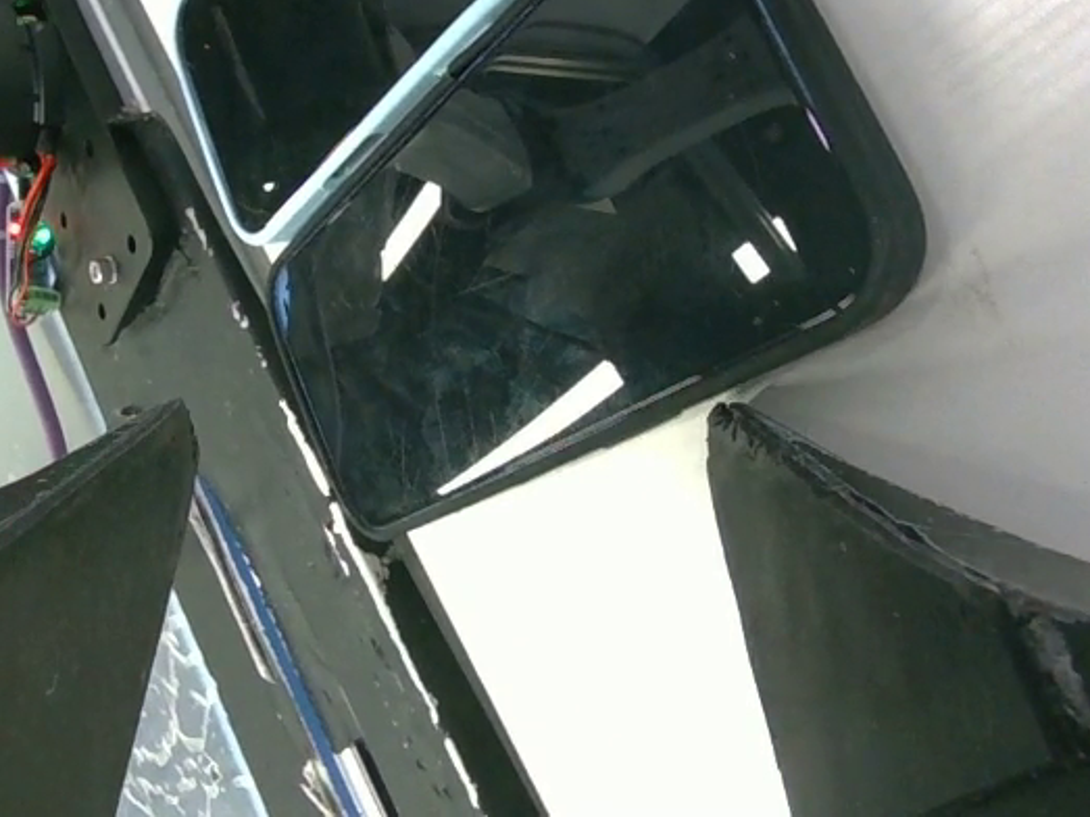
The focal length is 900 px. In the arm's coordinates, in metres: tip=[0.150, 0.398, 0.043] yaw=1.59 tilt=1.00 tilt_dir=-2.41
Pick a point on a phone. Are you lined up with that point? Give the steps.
Phone: at (626, 224)
Going straight down, the gripper lands at: (547, 391)
Gap right in the picture ≈ 0.018 m
Gap up in the picture ≈ 0.032 m
Picture right, in the arm's axes = (cos(yaw), sin(yaw)) = (cos(1.59), sin(1.59)) = (-0.019, 1.000)
Picture up, in the arm's axes = (-sin(yaw), cos(yaw)) = (-1.000, -0.019)
Move = gap right * picture right + gap up * picture up = 0.018 * (-0.019, 1.000) + 0.032 * (-1.000, -0.019) = (-0.032, 0.017) m
New position = tip + move = (0.150, 0.398) + (-0.032, 0.017) = (0.118, 0.415) m
Length of the move = sqrt((-0.032)^2 + 0.017^2) = 0.036 m
Lined up (within 0.02 m)? 0.036 >= 0.02, so no
